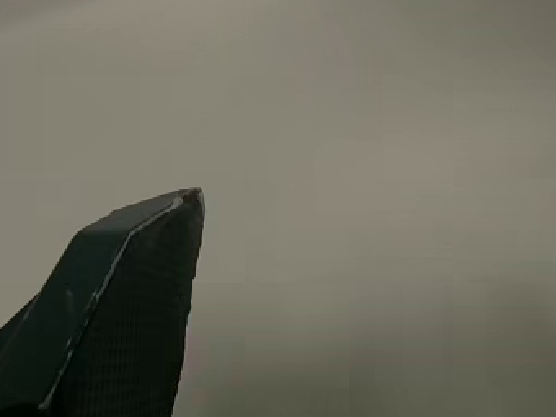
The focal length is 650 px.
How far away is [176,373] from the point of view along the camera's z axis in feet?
0.298

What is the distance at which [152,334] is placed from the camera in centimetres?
8.2

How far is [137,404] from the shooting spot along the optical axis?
3.02 inches

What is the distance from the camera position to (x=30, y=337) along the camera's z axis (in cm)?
6.6

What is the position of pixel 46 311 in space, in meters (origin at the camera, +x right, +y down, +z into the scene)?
(-0.023, 0.010, 0.069)

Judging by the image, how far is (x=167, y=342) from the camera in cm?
8.7

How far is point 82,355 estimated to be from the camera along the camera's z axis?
6.5 centimetres

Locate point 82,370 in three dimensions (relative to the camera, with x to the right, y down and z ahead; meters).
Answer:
(-0.019, 0.015, 0.065)

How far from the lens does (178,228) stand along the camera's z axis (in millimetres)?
94

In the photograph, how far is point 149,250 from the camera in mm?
83

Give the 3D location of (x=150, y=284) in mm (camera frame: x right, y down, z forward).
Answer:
(-15, 9, 82)

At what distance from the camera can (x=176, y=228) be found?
0.093 meters
